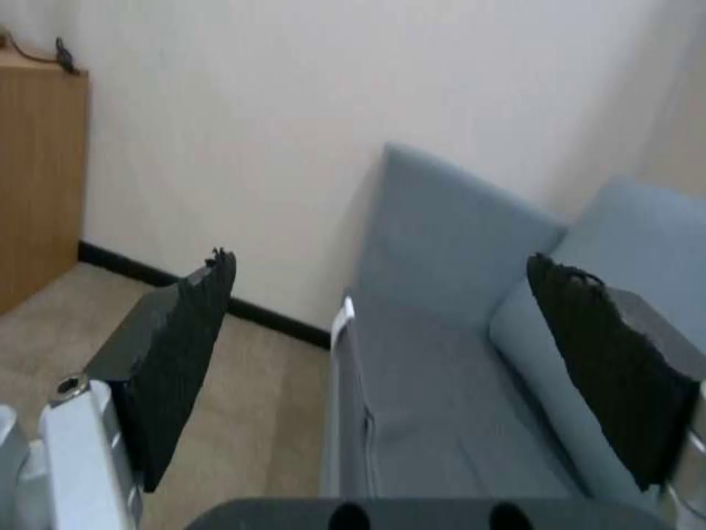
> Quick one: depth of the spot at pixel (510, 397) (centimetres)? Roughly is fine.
Approximately 77 centimetres.
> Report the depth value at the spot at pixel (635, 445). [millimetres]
82 millimetres or so.
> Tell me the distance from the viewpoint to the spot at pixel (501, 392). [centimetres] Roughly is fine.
That's 77 centimetres.
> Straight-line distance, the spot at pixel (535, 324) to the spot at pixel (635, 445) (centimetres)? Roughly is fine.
They're about 83 centimetres apart.
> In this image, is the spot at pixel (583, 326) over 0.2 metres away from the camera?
no
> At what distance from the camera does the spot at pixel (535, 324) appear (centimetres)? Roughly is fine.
83 centimetres from the camera.
